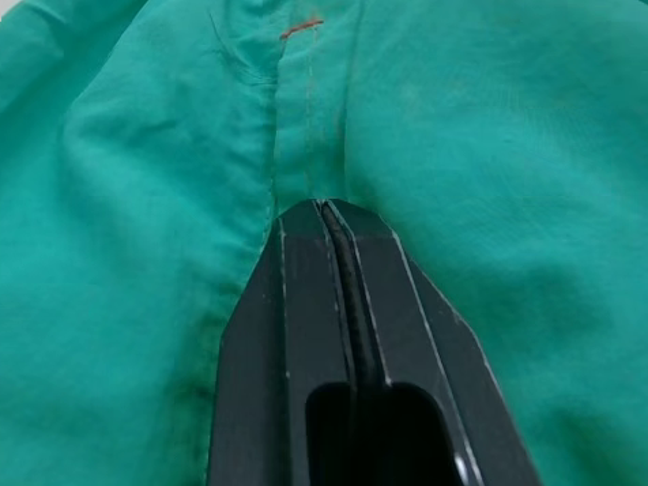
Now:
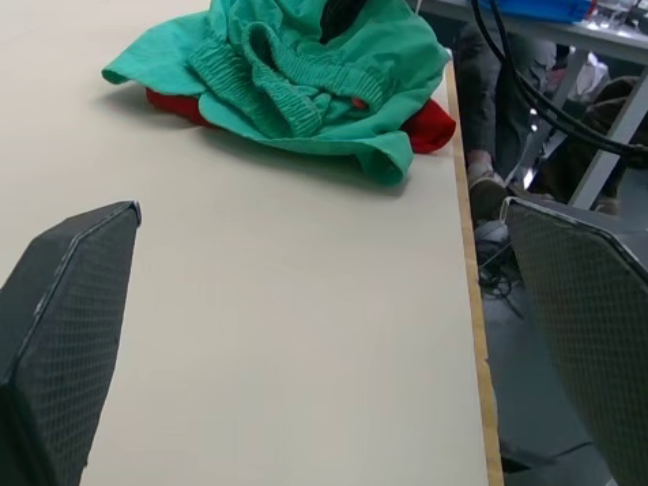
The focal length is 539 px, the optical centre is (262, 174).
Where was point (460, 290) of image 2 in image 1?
out of view
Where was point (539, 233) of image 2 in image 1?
on the gripper
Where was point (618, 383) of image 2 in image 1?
on the gripper
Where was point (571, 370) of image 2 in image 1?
on the gripper
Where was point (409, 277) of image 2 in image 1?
out of view
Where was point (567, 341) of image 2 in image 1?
on the gripper
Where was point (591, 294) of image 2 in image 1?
on the gripper
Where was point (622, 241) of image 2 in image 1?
on the gripper
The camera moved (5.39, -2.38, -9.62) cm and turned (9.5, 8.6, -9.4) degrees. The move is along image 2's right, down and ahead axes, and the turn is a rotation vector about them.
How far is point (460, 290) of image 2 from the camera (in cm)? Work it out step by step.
Same point in image 1: out of view, so can't triangulate
Estimated depth: about 28.2 cm
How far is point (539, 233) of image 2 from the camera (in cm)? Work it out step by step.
Same point in image 1: it moves with the camera, so can't triangulate
Estimated depth: about 9.0 cm
